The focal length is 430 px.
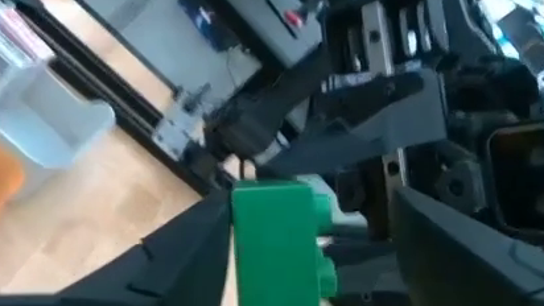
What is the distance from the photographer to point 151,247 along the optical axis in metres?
0.074

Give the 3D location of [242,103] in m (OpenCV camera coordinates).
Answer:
(-0.042, -0.071, 0.606)

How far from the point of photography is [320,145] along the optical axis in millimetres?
148

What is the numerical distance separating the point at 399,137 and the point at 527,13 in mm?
5133

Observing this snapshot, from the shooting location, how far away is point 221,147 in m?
0.646

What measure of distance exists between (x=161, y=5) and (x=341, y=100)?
3.018m

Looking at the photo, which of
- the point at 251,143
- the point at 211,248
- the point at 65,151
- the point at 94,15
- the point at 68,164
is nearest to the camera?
the point at 211,248

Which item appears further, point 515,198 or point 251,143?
point 251,143

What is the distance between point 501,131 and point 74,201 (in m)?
0.443

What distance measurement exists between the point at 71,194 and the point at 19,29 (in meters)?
0.185

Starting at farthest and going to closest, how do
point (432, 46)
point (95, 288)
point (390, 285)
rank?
point (432, 46) → point (390, 285) → point (95, 288)

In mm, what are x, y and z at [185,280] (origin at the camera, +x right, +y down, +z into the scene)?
(-14, 20, 70)

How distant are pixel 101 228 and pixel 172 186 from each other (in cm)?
14.8

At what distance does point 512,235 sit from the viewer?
0.568 ft

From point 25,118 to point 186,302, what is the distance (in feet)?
1.630

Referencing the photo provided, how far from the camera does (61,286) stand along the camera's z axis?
41.3cm

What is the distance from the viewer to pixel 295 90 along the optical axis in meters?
0.586

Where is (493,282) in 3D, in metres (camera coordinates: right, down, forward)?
(0.033, 0.020, 0.066)

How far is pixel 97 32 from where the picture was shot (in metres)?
0.697

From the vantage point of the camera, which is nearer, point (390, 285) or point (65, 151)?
point (390, 285)

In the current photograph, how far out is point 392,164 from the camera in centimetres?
18.5

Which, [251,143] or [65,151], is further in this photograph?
[251,143]

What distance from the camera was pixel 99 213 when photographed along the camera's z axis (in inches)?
19.56
